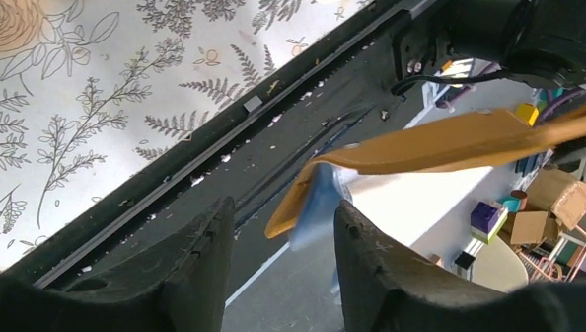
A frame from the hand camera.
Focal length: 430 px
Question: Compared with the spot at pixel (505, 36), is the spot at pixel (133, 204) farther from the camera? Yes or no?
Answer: No

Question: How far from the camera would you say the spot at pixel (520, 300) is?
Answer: 35 millimeters

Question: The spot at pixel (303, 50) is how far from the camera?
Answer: 316 millimeters

